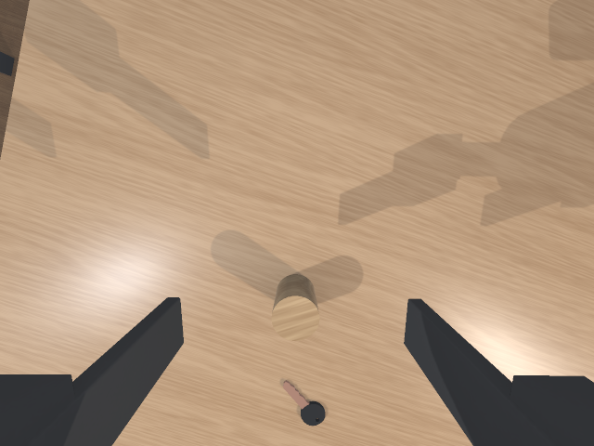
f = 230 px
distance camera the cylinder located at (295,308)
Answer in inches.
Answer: 6.2
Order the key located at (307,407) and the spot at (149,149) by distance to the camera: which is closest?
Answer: spot at (149,149)
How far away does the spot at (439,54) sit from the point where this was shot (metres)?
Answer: 0.175
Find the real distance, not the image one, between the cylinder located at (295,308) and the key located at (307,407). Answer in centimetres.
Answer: 12.2
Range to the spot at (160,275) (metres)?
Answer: 0.197
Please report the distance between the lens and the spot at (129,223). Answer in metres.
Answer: 0.191
